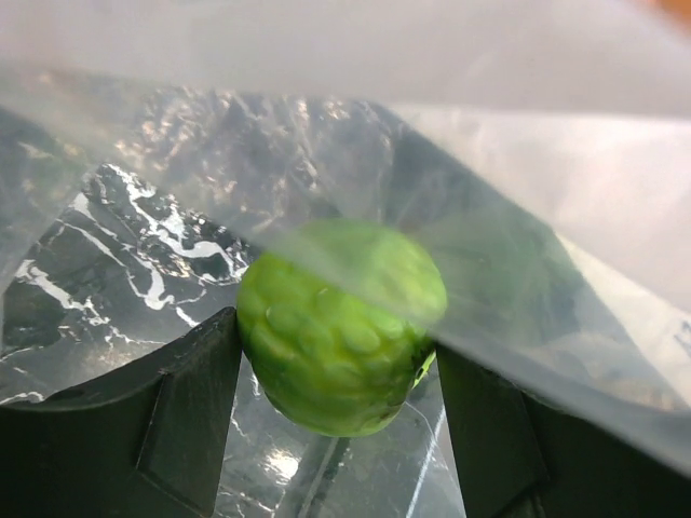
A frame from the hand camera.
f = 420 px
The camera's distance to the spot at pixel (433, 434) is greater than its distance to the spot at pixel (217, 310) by 17 cm.
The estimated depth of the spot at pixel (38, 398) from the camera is 23 cm.
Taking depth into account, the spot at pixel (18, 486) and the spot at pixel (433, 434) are 48 cm apart.
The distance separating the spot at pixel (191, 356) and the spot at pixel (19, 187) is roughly 21 cm.
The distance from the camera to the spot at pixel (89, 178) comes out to 25 cm.
